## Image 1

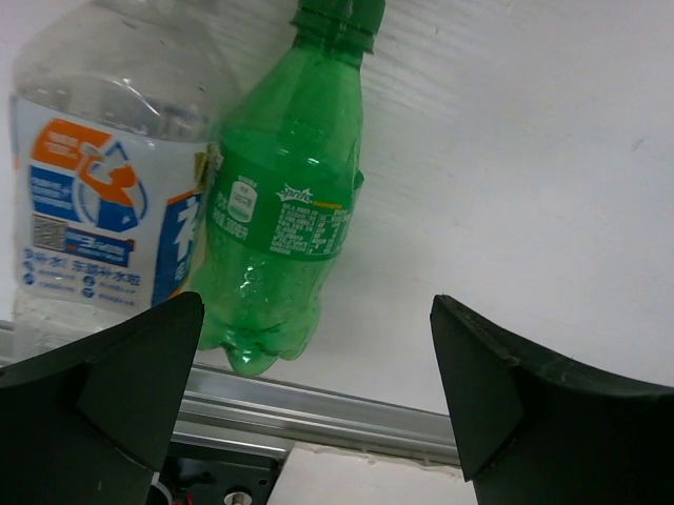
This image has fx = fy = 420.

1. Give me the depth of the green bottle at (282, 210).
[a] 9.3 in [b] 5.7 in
[b] 5.7 in
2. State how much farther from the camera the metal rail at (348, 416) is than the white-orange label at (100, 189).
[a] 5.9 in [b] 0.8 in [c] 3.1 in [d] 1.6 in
[a] 5.9 in
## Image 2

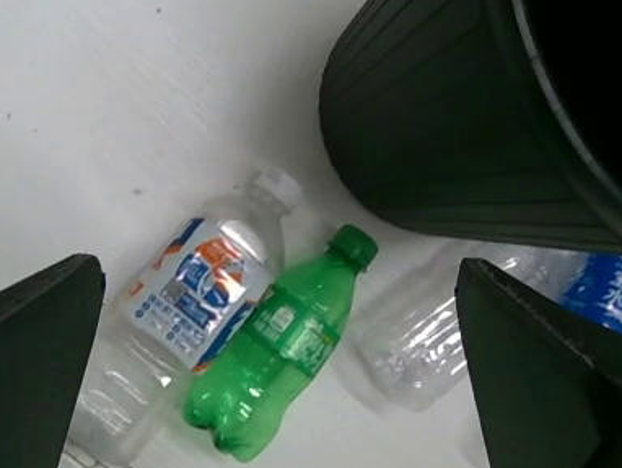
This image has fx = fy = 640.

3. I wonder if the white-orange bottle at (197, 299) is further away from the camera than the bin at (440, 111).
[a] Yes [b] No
[a] Yes
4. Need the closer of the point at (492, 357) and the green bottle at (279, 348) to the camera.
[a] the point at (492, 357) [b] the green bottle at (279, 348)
[a] the point at (492, 357)
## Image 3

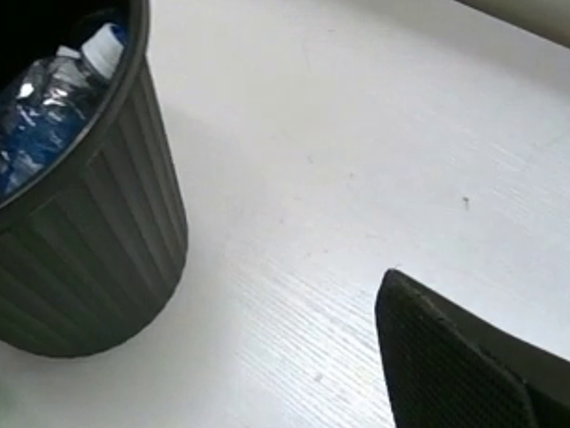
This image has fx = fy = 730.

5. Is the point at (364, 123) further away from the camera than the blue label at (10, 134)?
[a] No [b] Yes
[b] Yes
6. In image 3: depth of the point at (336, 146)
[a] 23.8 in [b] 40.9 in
[a] 23.8 in
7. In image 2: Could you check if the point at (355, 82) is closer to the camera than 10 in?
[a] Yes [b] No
[b] No
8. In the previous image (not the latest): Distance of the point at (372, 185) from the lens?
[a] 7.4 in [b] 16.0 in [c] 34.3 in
[b] 16.0 in
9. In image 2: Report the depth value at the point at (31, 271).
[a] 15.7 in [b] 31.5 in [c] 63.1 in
[a] 15.7 in
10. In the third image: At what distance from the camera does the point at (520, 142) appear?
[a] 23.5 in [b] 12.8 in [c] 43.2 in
[a] 23.5 in
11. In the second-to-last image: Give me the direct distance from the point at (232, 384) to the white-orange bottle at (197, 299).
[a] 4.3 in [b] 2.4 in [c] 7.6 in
[b] 2.4 in
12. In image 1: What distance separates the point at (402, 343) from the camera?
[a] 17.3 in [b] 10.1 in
[b] 10.1 in
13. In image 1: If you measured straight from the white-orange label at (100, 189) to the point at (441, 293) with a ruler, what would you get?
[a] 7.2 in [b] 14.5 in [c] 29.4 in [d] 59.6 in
[a] 7.2 in
